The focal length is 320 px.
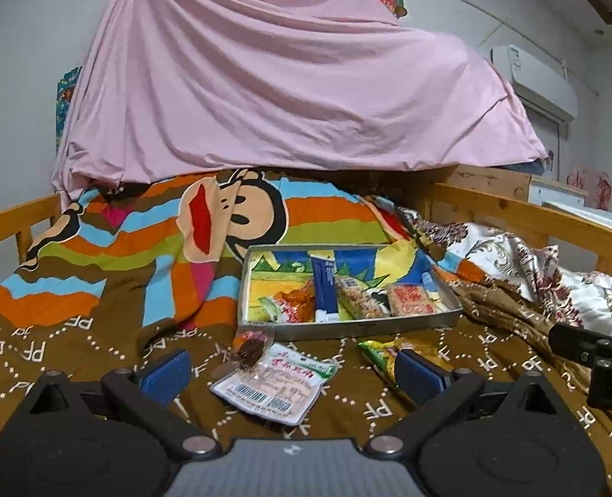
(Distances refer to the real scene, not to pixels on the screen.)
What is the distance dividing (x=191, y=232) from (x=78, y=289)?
10.91 inches

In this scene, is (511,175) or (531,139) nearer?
(511,175)

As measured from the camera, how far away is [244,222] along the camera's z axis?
718mm

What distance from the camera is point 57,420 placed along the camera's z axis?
2.03 inches

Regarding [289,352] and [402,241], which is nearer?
[289,352]

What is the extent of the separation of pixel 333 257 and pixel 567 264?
51.3 cm

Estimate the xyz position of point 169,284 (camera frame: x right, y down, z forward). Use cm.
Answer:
(-22.8, 5.8, 49.9)

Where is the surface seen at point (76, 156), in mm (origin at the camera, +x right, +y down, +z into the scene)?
(-644, -278, 708)

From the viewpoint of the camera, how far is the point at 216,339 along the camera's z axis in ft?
1.307

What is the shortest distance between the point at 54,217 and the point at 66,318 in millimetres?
542

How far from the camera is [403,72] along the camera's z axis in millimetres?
823

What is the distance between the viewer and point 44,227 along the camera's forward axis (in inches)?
24.11

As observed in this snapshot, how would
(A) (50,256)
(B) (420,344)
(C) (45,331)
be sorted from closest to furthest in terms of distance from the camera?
(C) (45,331) < (B) (420,344) < (A) (50,256)

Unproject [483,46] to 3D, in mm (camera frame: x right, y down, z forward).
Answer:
(985, -1143, 1309)

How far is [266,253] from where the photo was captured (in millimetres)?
662

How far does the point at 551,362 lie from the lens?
31.7cm

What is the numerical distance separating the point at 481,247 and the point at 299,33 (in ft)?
2.609

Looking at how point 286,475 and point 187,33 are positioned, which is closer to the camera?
point 286,475

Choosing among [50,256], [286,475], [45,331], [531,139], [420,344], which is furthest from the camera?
[531,139]

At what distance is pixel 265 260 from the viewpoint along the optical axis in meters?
0.655

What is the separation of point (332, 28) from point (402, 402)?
1002mm

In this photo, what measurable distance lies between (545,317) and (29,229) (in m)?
1.026

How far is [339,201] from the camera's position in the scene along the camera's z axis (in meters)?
0.821
